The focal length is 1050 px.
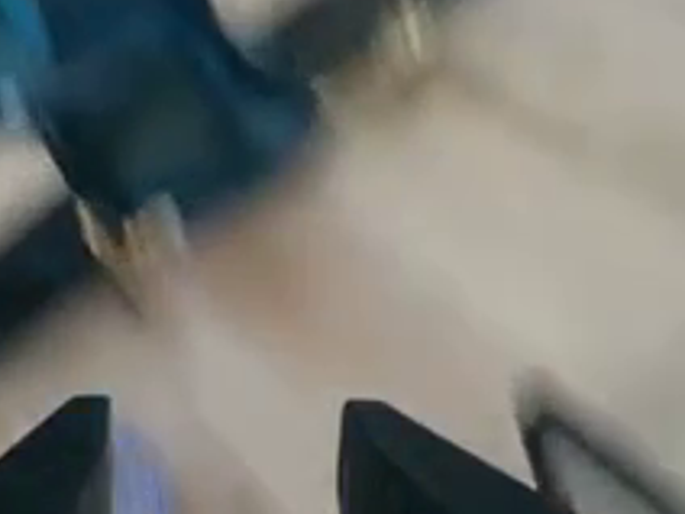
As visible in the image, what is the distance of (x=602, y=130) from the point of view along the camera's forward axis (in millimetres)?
590

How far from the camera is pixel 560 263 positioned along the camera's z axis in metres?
0.55

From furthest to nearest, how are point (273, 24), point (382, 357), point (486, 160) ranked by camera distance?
point (273, 24) > point (486, 160) > point (382, 357)

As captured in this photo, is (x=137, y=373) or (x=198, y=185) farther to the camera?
(x=198, y=185)

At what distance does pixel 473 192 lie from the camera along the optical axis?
1.930ft

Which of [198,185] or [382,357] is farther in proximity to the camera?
[198,185]

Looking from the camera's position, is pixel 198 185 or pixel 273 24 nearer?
pixel 198 185

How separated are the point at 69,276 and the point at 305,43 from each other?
214 mm

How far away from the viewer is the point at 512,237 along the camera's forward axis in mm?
564

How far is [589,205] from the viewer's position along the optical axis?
1.849ft

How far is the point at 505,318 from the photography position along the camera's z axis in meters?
0.54

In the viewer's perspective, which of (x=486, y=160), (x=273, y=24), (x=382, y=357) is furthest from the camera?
(x=273, y=24)

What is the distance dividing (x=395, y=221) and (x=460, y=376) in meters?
0.11

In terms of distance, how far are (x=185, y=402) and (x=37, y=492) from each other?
488mm

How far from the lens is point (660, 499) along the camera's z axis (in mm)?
282

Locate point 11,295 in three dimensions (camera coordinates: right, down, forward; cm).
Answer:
(-19.9, 2.3, 60.7)

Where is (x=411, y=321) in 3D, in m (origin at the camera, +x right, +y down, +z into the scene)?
(0.033, 0.033, 0.549)

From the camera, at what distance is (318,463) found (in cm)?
51.4

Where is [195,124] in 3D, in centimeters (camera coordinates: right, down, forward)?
(-8.8, -7.8, 61.5)

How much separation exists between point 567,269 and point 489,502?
470mm

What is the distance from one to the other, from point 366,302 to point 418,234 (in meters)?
0.05

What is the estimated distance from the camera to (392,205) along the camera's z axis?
0.60 meters

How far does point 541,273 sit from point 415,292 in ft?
0.20
